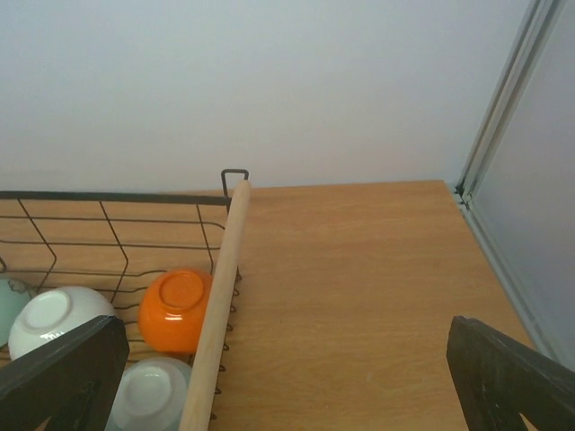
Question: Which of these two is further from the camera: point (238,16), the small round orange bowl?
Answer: point (238,16)

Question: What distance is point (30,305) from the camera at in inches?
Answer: 16.6

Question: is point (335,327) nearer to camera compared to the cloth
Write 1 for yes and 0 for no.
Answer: Not in frame.

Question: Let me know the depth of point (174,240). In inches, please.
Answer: 23.2

